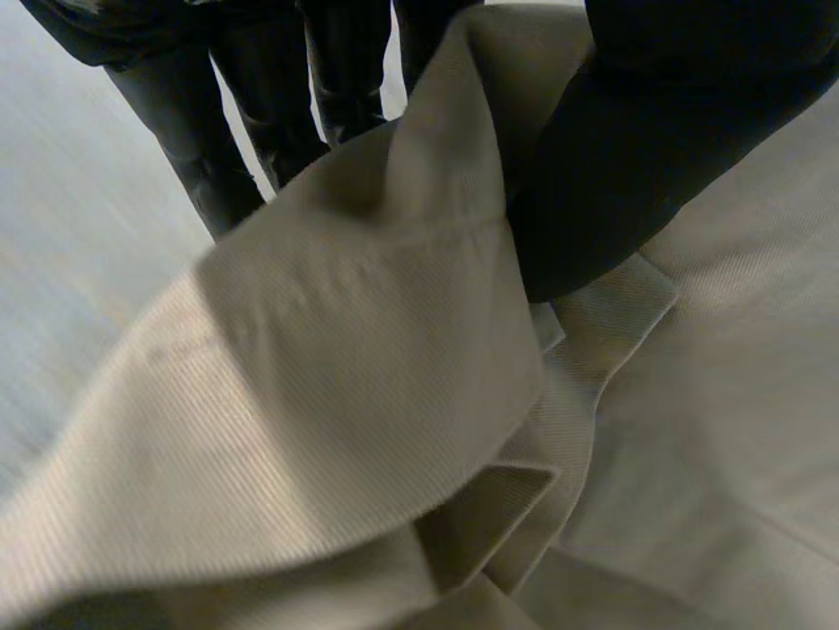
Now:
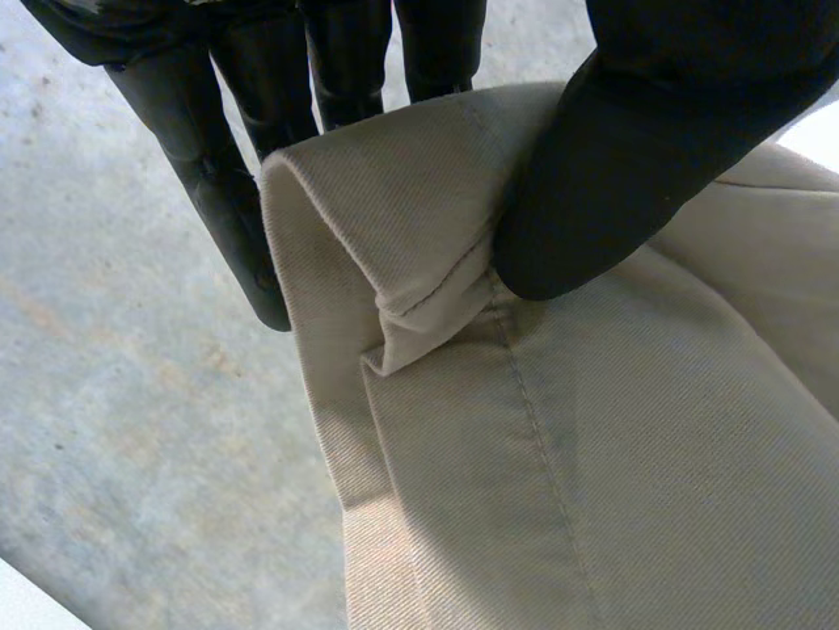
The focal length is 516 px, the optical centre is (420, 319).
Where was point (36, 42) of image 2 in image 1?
out of view
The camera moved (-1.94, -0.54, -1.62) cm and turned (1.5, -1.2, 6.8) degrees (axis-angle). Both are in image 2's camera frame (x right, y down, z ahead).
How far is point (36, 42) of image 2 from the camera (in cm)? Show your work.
Match in image 1: out of view, so can't triangulate
Estimated depth ≈ 63.5 cm
